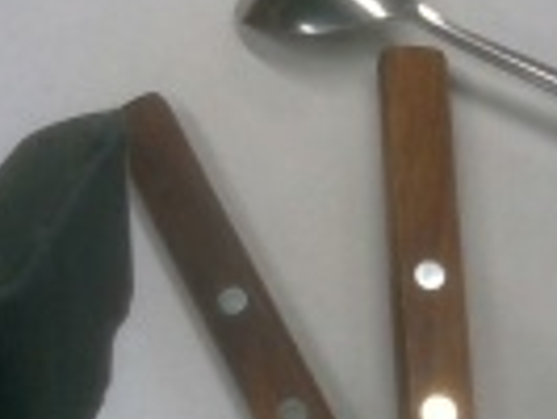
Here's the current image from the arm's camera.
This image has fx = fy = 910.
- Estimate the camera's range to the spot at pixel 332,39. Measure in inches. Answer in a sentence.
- Seen from the camera, the spot at pixel 332,39 lies at a depth of 9.1 in.
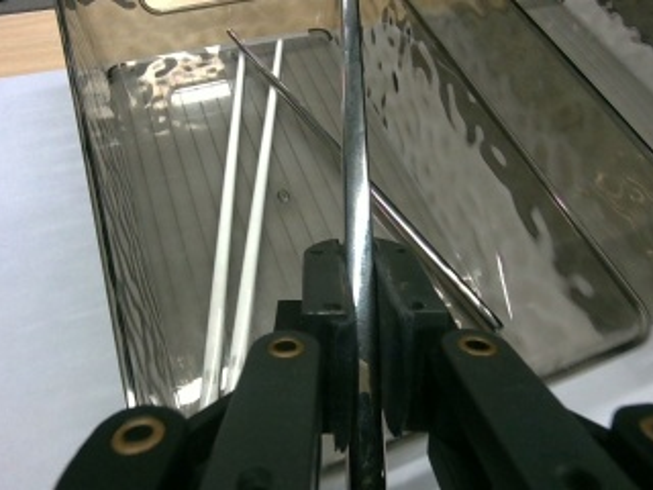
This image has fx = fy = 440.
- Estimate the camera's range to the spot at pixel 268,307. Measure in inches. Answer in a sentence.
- Seen from the camera, the spot at pixel 268,307 lies at a depth of 8.1 in.
